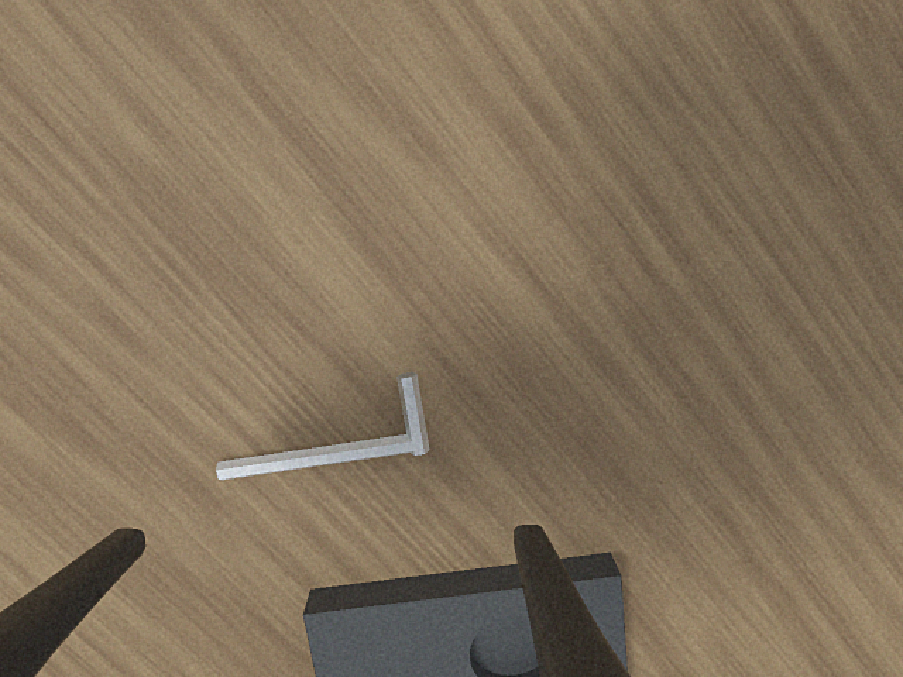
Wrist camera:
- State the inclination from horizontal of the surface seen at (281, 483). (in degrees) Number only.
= 0
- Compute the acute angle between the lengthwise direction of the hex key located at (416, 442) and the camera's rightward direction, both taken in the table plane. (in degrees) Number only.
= 8
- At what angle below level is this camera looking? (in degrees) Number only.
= 76
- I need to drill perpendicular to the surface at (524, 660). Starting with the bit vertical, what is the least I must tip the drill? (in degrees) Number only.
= 0
